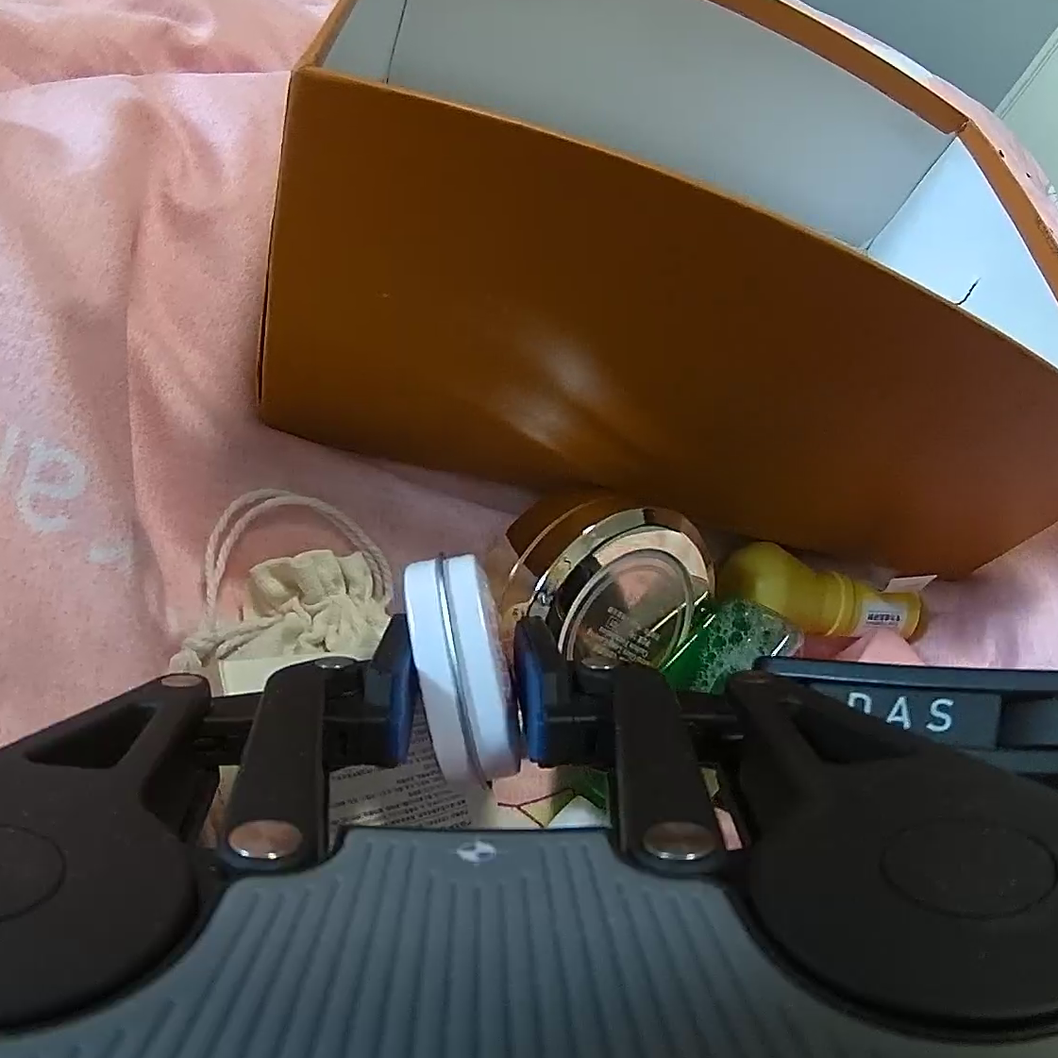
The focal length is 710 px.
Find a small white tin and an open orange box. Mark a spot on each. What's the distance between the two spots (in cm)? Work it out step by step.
Small white tin: pixel (459, 671), depth: about 12.1 cm
Open orange box: pixel (661, 336), depth: about 15.6 cm
Gap across the image: about 8.0 cm
Depth gap = 15.6 - 12.1 = 3.5 cm
Straight-line distance = sqrt(gap across the image^2 + depth gap^2) = sqrt(8.0^2 + 3.5^2) = 8.7 cm
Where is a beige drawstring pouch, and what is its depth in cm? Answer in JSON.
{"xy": [303, 607], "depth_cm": 17.3}
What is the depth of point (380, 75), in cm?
28.4
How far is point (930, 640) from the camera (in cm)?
23.2
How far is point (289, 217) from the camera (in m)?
0.136
